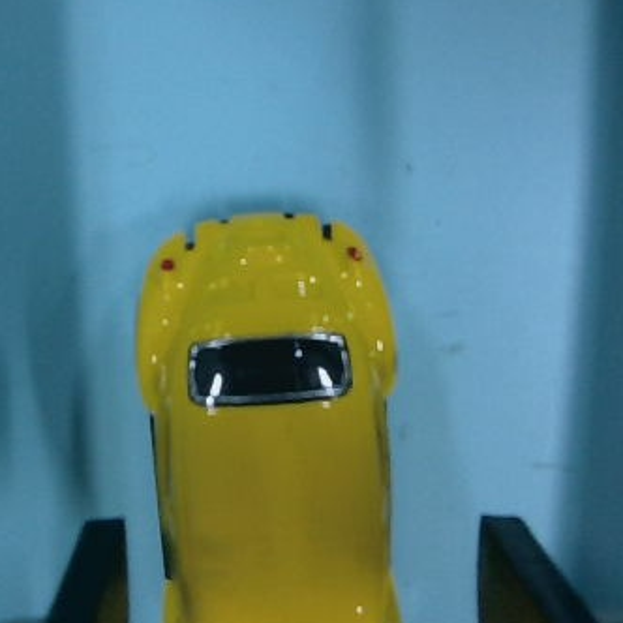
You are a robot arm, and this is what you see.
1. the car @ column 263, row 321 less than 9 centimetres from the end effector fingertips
Yes.
